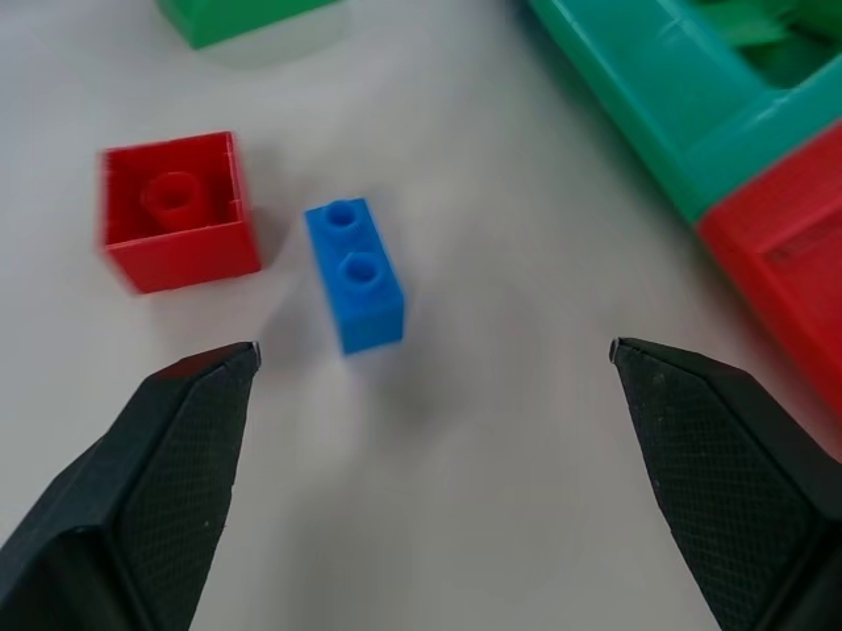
For a 2 cm opening, is the red block at (176, 222) narrow enough?
A: No
B: Yes
Answer:
A
longest dimension the blue block at (363, 292)
A: 11.5 cm
B: 3.6 cm
C: 6.4 cm
D: 20.8 cm
Answer:
B
Looking at the picture, what's the actual width of the blue block at (363, 292)? In cm, please.
Answer:
1.5 cm
Estimate, in the real 3D scene, the distance from the red block at (176, 222) to the blue block at (363, 292).
A: 10.1 cm
B: 5.0 cm
C: 20.2 cm
Answer:
B
